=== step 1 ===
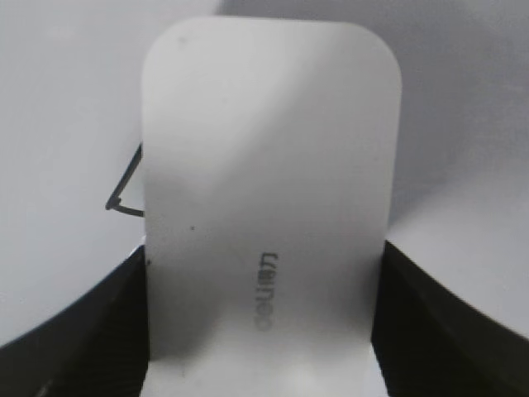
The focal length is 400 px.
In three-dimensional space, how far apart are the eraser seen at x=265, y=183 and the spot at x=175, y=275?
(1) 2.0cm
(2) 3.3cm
2

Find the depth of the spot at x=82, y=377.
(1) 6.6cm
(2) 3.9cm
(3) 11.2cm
1

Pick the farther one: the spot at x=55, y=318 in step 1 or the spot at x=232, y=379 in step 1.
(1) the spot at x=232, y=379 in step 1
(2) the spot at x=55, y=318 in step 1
1

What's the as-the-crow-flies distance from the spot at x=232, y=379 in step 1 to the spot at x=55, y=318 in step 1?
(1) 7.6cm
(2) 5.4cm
2

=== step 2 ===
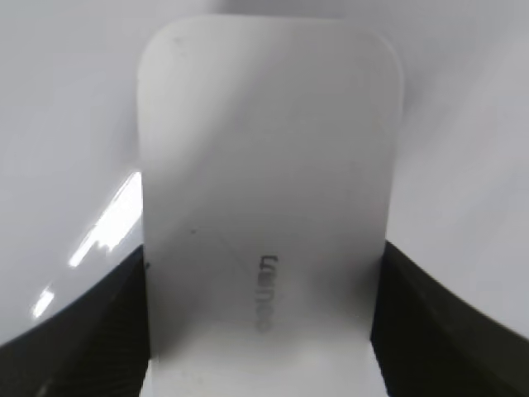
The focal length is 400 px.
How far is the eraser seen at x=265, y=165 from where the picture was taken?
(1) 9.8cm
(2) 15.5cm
1

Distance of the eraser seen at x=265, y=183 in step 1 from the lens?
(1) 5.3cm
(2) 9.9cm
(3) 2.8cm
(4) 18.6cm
2

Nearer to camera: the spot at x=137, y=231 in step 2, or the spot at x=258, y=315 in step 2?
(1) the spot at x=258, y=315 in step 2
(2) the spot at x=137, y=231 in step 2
1

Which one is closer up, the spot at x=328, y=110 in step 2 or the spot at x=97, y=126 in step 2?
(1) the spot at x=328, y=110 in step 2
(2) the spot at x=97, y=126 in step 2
1

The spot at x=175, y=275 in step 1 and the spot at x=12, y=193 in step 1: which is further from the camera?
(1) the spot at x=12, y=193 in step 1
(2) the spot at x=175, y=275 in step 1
1

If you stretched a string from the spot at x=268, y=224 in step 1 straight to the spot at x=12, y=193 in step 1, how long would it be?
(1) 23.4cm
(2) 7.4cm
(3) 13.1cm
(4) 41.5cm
3

